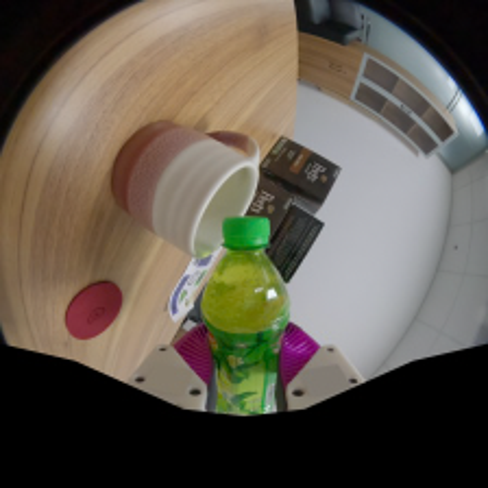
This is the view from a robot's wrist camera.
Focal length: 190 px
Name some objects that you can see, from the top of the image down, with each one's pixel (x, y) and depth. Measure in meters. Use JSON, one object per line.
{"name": "black coffee box", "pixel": [290, 164], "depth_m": 0.345}
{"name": "pink and white mug", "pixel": [177, 181], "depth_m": 0.089}
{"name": "black coffee box", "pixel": [271, 201], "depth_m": 0.338}
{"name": "black coffee box", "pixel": [299, 229], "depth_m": 0.328}

